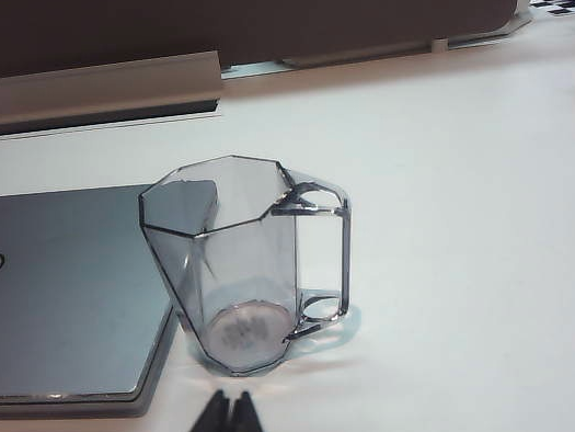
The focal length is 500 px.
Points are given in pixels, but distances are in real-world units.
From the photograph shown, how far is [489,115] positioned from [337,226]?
25.0 centimetres

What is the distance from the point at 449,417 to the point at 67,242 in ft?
0.974

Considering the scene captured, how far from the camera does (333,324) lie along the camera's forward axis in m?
0.280

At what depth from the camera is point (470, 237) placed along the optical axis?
1.181ft

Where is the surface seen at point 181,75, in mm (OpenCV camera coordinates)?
(-154, -203, 719)

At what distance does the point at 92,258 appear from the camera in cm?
36.3

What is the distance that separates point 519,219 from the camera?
1.216 ft

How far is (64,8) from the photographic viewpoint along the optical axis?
0.700 m

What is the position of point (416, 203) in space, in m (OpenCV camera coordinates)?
(0.105, -0.010, 0.407)

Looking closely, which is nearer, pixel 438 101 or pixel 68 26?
pixel 438 101

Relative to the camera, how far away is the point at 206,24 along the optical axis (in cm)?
70.9

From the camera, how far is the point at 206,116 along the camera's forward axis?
64.0 cm

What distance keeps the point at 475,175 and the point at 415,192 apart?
5.7 cm

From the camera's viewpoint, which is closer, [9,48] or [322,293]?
[322,293]

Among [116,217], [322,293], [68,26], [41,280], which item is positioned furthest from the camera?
[68,26]

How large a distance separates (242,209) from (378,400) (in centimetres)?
13.0

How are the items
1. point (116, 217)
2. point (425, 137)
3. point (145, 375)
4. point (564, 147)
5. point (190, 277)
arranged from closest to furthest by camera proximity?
1. point (190, 277)
2. point (145, 375)
3. point (116, 217)
4. point (564, 147)
5. point (425, 137)

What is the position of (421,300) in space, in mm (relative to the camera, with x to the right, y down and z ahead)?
(83, 53, 312)

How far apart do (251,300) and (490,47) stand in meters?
0.635

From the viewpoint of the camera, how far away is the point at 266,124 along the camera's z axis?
1.940 ft

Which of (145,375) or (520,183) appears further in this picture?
(520,183)

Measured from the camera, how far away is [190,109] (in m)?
0.673

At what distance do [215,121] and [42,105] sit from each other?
311mm
